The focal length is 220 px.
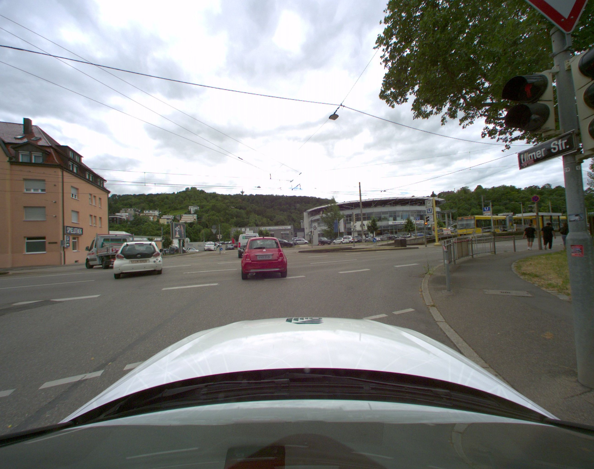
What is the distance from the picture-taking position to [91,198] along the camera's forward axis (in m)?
34.1

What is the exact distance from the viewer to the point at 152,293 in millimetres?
6233

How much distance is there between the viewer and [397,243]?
20.8m

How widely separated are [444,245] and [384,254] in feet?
26.7

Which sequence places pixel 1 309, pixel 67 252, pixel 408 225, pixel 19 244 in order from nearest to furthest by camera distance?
pixel 1 309, pixel 19 244, pixel 67 252, pixel 408 225

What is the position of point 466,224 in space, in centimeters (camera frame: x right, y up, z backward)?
(2422, 120, -3267)

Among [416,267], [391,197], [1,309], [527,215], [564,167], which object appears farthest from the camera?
[391,197]

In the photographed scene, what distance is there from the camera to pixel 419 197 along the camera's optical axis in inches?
2750

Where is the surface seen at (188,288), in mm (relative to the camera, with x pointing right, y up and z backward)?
(-3396, -1632, -6690)

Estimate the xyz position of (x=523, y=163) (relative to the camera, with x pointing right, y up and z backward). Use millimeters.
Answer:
(2516, 777, -2516)

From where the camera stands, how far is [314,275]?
8.30 m

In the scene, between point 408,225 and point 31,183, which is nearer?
point 31,183

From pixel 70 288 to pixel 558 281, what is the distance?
1367 cm

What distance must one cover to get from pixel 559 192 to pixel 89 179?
48.0 m

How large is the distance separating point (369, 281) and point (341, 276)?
1255 mm

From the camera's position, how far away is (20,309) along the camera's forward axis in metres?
4.99

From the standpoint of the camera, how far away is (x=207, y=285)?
275 inches

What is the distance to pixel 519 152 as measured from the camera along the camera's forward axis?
248 centimetres

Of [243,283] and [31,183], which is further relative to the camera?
[31,183]

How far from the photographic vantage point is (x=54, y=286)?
775cm

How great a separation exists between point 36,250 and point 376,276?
1489 inches

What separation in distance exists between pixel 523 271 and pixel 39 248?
4185 centimetres

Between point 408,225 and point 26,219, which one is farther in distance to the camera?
point 408,225
